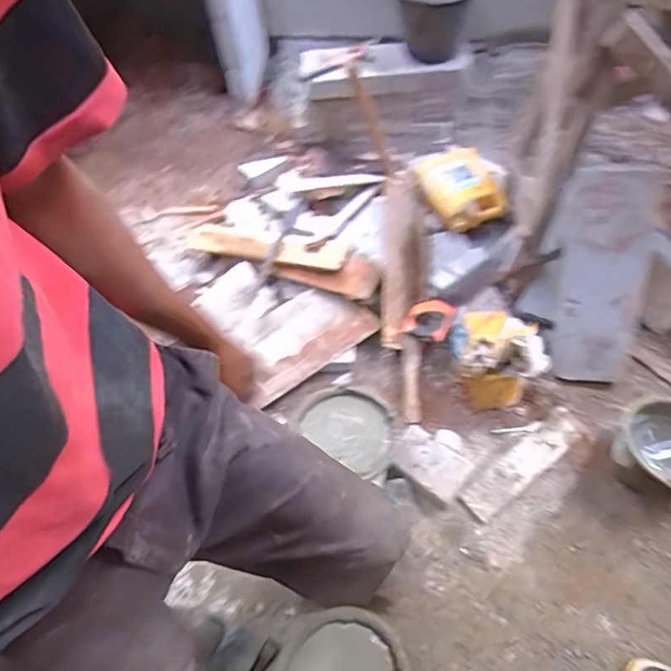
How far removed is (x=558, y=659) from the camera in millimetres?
1164

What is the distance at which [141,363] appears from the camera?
469mm

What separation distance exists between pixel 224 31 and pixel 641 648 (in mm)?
2572

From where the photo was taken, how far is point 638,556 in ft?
4.18

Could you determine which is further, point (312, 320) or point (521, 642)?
point (312, 320)

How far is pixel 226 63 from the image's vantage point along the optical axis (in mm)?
2325

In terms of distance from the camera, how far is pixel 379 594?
1.28m

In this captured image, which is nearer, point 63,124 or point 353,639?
point 63,124

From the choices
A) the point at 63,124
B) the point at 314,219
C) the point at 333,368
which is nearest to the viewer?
the point at 63,124

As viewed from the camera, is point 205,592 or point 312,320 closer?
point 205,592

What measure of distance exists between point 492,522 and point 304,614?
20.47 inches

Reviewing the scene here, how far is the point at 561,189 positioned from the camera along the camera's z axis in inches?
53.09

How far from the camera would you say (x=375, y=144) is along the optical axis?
192.7cm

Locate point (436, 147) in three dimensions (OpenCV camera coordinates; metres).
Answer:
(0.450, -0.819, 2.235)

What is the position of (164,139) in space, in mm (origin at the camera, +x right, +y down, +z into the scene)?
(-699, -822, 2281)

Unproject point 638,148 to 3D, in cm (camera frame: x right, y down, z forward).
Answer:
(143.9, -88.6, 231.5)

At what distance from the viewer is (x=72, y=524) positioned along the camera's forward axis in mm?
359

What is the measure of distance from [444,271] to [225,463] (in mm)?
1290

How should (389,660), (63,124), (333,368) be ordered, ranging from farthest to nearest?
1. (333,368)
2. (389,660)
3. (63,124)

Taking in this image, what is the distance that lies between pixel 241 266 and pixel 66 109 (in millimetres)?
1404

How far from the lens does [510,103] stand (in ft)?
8.22

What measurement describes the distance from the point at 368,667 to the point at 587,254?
1205mm

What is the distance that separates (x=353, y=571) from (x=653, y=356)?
134.5cm
